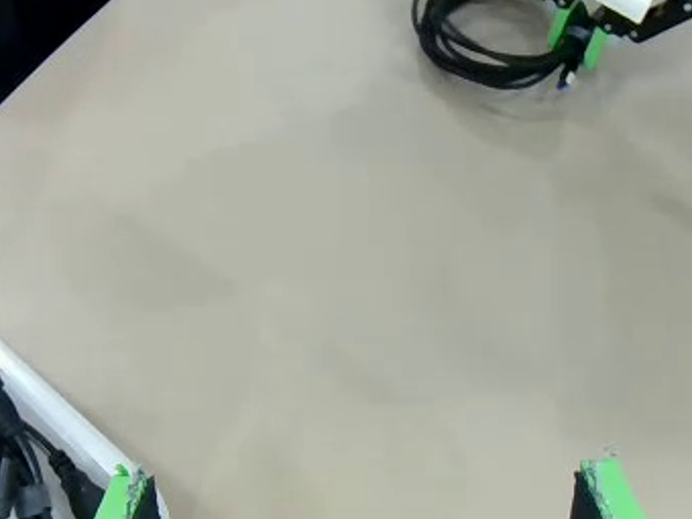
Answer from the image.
1. How far is the point at column 72, row 98 from where the picture was taken? Reply in plain English.
Around 21.1 inches.
2. Based on this photo, what's the distance between the point at column 7, row 153 and the point at column 72, row 98? Reply in plain English.
It's about 2.6 inches.
3. Is the point at column 135, row 257 less than 31 inches out from the lens? Yes or no?
Yes
4. please estimate depth for the point at column 186, row 493
Reply in plain English.
15.7 inches from the camera.
5. Estimate the camera's range to the point at column 688, row 371. Reply in plain English.
The point at column 688, row 371 sits about 16.6 inches away.
6. Distance, the point at column 135, row 257 to the point at column 688, row 371? Reply in plain English.
14.3 inches
7. Need depth of the point at column 548, row 503 from the camera. Reply in plain English.
About 15.4 inches from the camera.
8. For this image, determine the depth of the point at column 609, row 294. Reply in plain English.
Maybe 17.7 inches.
